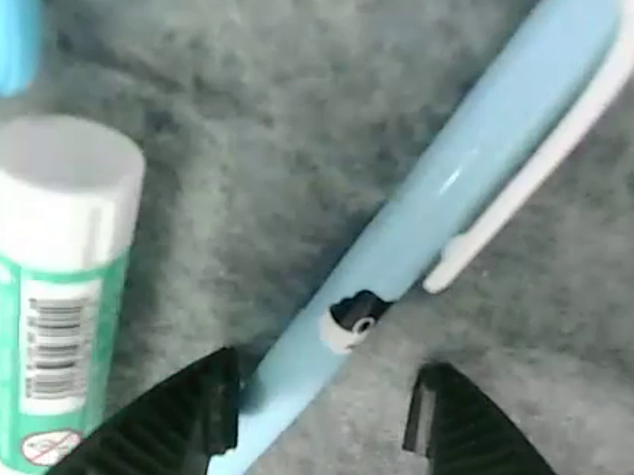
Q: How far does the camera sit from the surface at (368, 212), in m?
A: About 0.106 m.
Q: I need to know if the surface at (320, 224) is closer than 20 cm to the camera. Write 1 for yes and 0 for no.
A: 1
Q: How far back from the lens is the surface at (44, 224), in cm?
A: About 9.1 cm.
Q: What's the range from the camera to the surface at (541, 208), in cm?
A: About 10.2 cm.
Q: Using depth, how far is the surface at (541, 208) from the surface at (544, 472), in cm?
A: About 3.9 cm.
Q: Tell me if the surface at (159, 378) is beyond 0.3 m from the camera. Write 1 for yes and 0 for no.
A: 0
